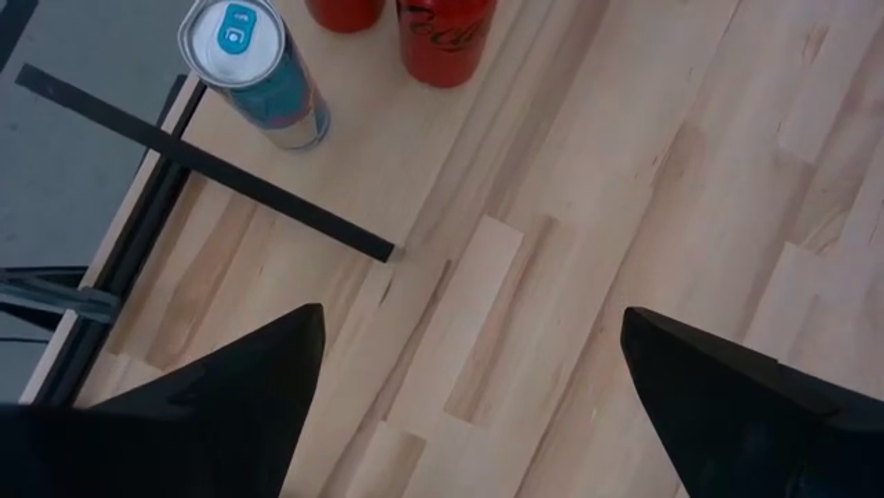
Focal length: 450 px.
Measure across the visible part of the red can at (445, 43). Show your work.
Real size ≈ 5.8 cm
Edges: (401, 43), (484, 43)
Size in pixels = 484 - 401 = 83 px
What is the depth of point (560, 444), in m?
0.406
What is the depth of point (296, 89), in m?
0.260
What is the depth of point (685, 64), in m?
0.422
